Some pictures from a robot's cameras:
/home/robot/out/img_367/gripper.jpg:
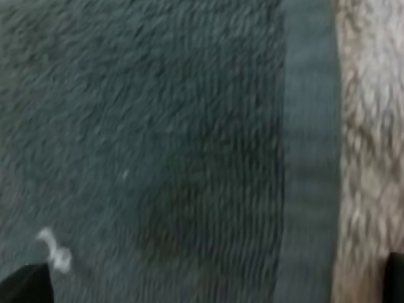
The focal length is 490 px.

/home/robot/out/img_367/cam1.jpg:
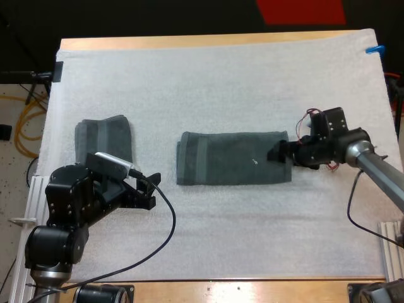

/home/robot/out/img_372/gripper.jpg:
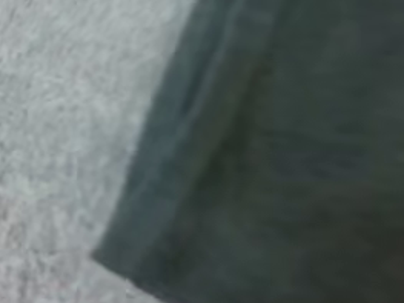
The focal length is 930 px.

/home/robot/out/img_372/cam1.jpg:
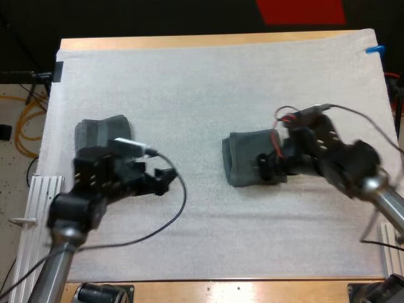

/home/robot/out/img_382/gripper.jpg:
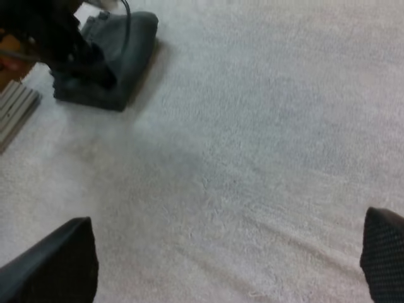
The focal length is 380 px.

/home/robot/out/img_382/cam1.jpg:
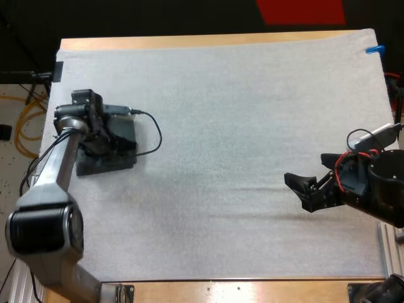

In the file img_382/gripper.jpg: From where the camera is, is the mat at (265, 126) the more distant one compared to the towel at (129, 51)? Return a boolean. False
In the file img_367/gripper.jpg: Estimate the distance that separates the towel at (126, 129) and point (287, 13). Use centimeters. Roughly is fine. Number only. 5
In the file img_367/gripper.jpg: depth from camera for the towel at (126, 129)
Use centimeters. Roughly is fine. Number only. 14
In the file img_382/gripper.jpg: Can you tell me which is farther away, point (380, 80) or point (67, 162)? point (67, 162)
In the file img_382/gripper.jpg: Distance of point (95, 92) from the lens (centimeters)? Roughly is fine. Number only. 58
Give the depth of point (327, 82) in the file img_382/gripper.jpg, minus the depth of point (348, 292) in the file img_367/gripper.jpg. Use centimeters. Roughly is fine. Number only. 37
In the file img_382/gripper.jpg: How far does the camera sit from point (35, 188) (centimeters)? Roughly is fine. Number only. 58
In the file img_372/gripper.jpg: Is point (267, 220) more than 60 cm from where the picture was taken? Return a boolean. False
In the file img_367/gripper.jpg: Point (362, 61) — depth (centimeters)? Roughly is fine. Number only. 11
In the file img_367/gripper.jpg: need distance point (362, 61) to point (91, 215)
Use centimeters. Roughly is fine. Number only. 9
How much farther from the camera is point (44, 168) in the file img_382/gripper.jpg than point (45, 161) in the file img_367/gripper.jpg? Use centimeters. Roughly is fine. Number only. 43
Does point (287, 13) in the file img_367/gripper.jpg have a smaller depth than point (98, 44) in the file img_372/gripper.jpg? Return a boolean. True
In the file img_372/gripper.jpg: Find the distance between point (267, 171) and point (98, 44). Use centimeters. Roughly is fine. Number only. 7
